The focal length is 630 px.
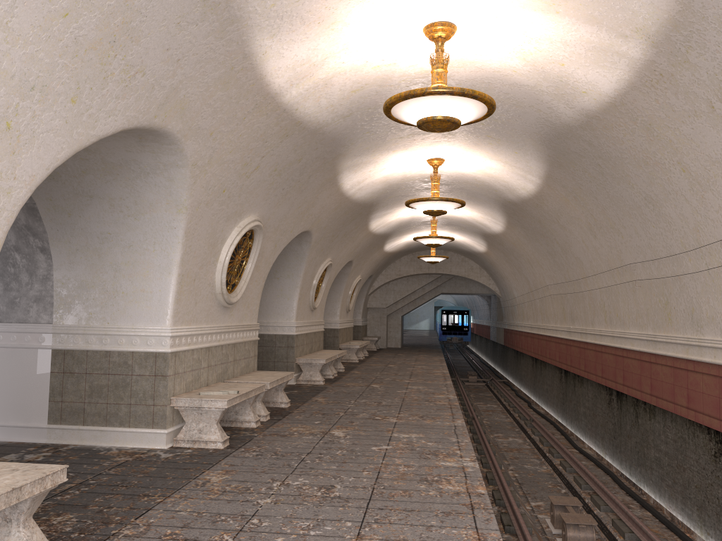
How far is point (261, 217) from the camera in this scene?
27.4 ft

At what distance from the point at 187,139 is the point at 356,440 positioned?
3.69m

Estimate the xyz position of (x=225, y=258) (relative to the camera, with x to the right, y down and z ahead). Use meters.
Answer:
(-1.63, -0.15, 7.57)

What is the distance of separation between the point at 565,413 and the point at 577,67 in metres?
9.98

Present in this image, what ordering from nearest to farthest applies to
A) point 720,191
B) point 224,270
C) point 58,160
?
point 58,160
point 720,191
point 224,270

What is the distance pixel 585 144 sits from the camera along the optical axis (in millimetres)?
7356

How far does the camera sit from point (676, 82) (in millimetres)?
5047

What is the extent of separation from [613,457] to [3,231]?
9652 mm

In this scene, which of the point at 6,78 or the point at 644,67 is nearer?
the point at 6,78

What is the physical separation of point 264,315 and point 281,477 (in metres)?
7.30

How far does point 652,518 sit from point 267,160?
6.37 metres

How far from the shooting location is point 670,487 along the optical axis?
7.85 metres

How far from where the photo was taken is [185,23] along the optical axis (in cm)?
424

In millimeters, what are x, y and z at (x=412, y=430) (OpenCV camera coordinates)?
(631, 1954, 7615)

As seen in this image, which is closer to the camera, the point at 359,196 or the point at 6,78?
the point at 6,78

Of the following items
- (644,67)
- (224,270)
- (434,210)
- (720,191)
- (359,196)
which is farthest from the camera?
(359,196)

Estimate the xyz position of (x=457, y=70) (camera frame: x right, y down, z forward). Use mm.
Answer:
(1022, -2123, 6641)

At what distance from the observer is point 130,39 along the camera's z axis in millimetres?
3970

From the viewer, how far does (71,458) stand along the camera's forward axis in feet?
19.2

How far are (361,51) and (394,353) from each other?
17.9m

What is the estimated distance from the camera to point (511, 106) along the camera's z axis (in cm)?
738

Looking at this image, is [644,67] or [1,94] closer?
[1,94]

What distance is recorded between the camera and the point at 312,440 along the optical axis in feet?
22.6
